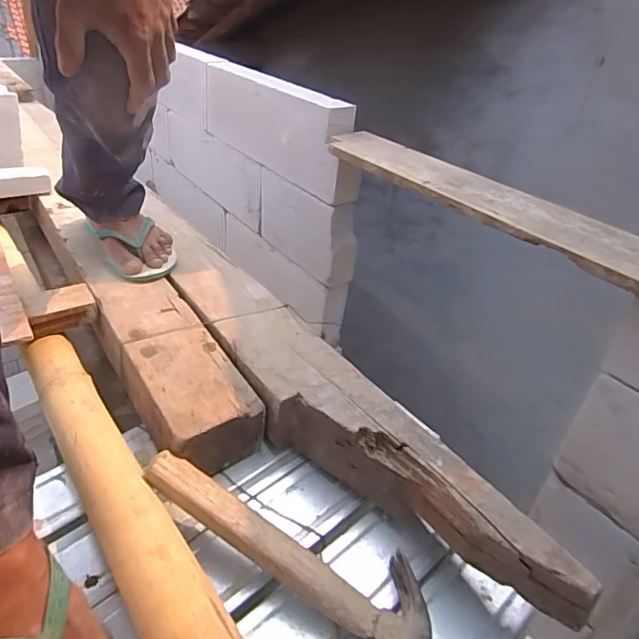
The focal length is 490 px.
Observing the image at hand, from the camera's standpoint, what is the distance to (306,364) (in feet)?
2.019

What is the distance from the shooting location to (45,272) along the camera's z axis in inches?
36.83

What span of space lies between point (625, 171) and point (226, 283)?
1076mm

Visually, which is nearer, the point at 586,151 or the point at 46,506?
the point at 46,506

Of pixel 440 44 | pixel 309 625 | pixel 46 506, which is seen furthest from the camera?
pixel 440 44

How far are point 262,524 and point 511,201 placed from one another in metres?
0.562

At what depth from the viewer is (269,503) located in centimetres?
56.3

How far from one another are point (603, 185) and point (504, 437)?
81.7cm

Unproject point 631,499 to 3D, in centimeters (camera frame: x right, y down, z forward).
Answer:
(38.4, 21.3, 69.1)

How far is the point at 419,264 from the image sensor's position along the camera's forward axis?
1962mm

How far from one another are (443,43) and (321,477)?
1459 millimetres

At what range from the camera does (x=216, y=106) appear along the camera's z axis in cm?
124.0

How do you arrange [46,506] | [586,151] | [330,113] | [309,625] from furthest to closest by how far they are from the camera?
[586,151] > [330,113] > [46,506] > [309,625]

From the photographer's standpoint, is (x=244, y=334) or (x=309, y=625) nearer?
(x=309, y=625)

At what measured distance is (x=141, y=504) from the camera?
0.474m

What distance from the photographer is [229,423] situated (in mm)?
545

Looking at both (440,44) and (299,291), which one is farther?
(440,44)

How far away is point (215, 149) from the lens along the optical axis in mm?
1304

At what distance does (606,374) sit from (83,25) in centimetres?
71.2

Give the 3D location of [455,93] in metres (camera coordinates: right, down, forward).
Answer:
(0.425, -0.723, 1.483)

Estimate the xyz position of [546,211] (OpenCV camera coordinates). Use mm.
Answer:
(318, -161, 707)

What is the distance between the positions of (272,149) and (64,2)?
774 millimetres

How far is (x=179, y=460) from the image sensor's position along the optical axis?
1.687 feet
